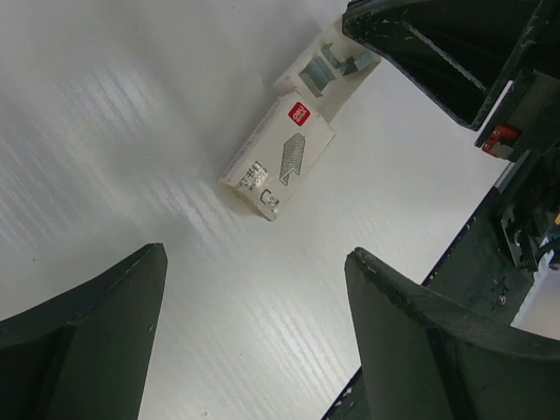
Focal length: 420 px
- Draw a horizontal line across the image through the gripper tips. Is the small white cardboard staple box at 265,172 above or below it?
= Above.
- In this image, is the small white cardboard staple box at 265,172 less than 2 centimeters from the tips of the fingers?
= No.
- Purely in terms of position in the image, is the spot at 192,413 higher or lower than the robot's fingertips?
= Lower.
